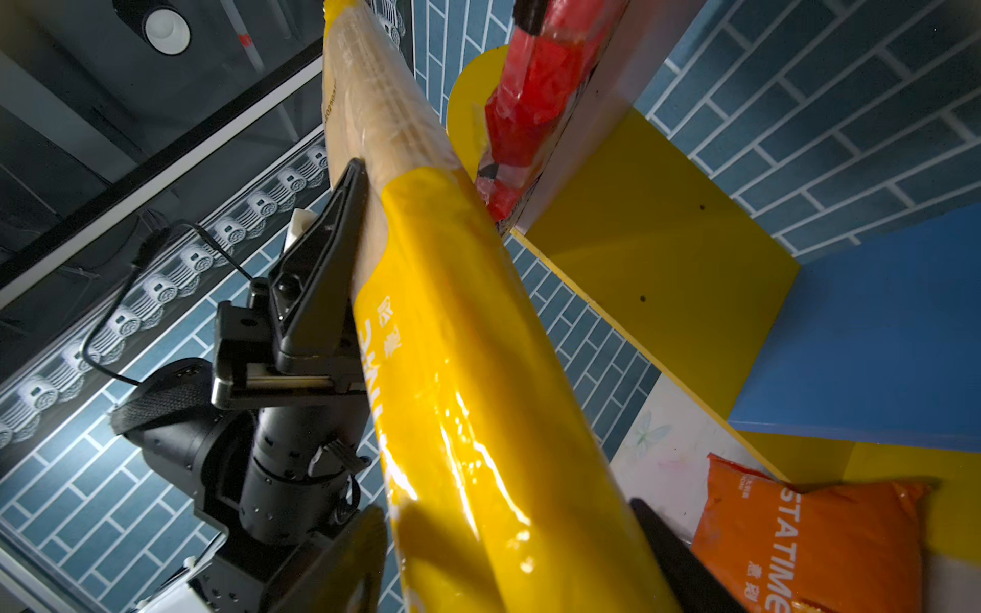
The blue board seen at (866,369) appears at a camera distance of 24.9 centimetres.
To line up with the blue board, the gripper must shift right.
